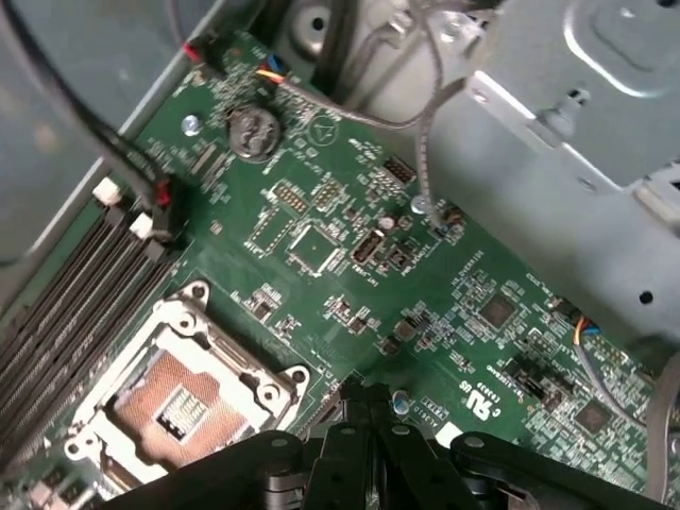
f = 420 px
How far would I have to move to get from the green motherboard @ 351,255 to point 183,415 in a straight line? My estimate is 4.0 in.
At what distance from the camera does the green motherboard @ 351,255 appear? It's roughly 6.9 in from the lens.
Guess how far point 458,401 is from the lens. The camera is 6.9 in from point 458,401.
Using depth, how far is point 261,354 from point 458,401? It comes to 3.4 in.
Between point 215,472 and point 196,300, how far is it? Somewhere around 4.1 in.
Say the depth of point 261,354. About 7.1 in from the camera.
I want to know how far point 363,118 is from the camera. That's 6.1 in.
Assess if point 215,472 is at a larger distance from the camera than point 196,300. Reply YES or NO. NO
